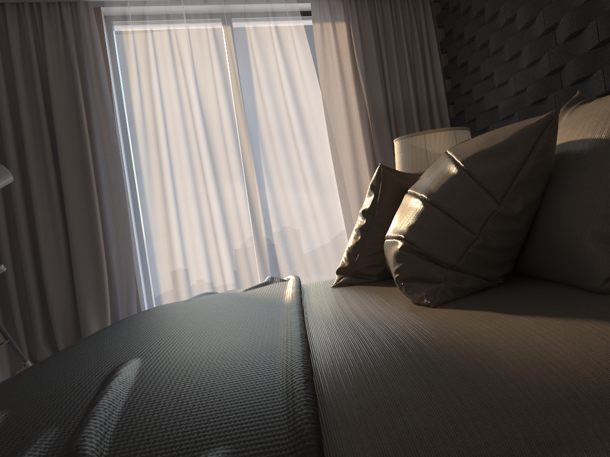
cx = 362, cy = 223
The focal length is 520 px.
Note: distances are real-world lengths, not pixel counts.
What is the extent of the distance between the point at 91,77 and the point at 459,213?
10.3ft

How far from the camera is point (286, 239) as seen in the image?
383cm

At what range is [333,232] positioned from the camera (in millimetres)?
3956

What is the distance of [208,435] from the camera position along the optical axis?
637mm

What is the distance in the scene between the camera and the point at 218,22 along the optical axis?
3716 millimetres

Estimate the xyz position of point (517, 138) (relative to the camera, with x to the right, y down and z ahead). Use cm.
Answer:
(35, -19, 118)

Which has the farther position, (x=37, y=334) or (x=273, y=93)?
(x=273, y=93)

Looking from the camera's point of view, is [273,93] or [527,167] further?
[273,93]

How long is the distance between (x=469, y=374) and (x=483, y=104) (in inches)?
117

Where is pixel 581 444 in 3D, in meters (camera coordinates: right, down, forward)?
(0.25, 0.26, 0.60)

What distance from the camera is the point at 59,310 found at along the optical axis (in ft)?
10.7

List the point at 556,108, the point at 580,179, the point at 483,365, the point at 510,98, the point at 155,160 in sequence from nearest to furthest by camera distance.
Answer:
the point at 483,365
the point at 580,179
the point at 556,108
the point at 510,98
the point at 155,160

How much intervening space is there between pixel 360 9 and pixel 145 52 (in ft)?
5.26

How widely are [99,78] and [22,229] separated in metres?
1.09

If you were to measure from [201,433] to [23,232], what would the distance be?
3.23 m

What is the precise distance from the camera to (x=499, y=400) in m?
0.67

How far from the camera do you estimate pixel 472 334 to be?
886 millimetres

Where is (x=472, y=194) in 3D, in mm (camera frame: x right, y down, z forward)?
(256, -66, 1221)

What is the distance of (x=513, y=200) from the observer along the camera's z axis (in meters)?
1.20

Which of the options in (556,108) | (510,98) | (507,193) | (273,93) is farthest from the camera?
(273,93)

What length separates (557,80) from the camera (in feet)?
8.27

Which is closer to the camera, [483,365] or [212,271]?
[483,365]

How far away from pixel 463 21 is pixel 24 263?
3.23 metres
